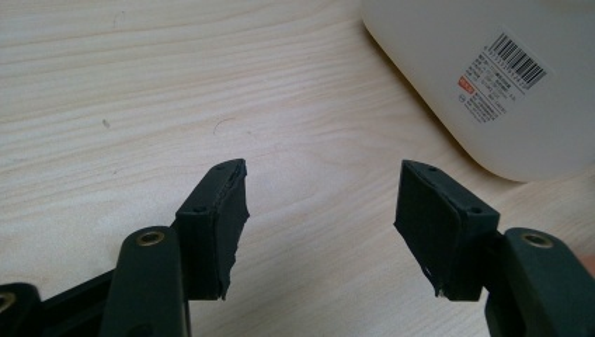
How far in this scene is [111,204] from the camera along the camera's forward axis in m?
0.131

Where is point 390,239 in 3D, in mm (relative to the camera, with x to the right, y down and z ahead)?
(44, 33, 142)

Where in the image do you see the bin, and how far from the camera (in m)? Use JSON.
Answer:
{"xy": [491, 84], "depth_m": 0.136}

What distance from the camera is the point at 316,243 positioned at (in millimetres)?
136

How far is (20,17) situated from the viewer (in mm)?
176

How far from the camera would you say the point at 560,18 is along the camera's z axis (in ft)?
0.350

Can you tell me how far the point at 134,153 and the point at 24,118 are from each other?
2.18 inches

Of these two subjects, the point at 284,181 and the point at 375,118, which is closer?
the point at 284,181

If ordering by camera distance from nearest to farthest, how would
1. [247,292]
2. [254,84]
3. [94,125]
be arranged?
[247,292]
[94,125]
[254,84]

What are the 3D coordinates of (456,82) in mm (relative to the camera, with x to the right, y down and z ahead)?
(80, -43, 151)

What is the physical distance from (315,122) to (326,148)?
0.056ft

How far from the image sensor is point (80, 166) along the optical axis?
0.137 m

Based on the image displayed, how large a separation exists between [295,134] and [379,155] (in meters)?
0.047

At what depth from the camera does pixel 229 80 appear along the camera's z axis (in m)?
0.176

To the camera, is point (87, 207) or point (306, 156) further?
point (306, 156)

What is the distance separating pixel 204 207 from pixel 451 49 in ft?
0.466

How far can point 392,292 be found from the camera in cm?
13.0

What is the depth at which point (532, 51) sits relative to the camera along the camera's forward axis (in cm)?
11.7
